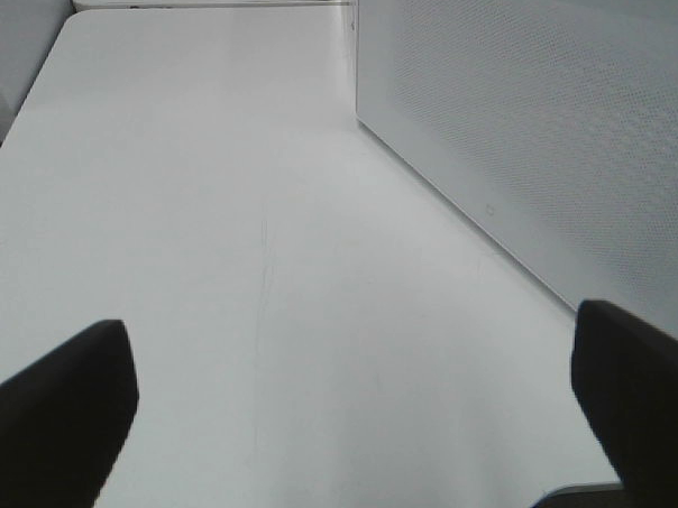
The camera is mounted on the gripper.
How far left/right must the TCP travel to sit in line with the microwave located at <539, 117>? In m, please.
Right by 0.122 m.
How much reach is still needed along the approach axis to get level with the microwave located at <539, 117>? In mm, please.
257 mm.
